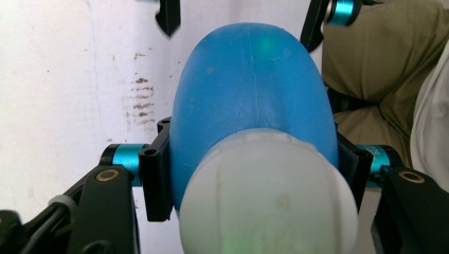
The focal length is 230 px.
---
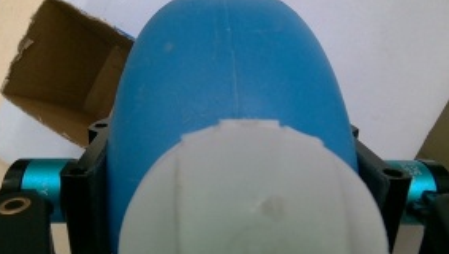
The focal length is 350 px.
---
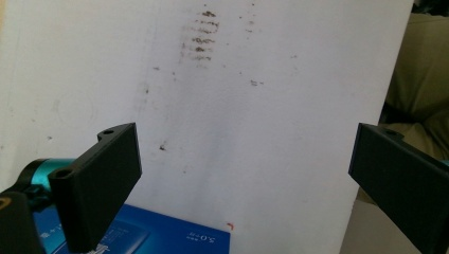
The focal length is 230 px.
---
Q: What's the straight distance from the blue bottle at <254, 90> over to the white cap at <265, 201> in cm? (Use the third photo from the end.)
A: 4 cm
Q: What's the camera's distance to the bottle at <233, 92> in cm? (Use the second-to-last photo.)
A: 8 cm
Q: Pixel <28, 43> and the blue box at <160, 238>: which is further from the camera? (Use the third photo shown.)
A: pixel <28, 43>
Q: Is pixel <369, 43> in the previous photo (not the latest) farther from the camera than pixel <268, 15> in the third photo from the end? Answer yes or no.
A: yes
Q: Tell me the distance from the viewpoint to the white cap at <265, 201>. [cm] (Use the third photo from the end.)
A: 5 cm
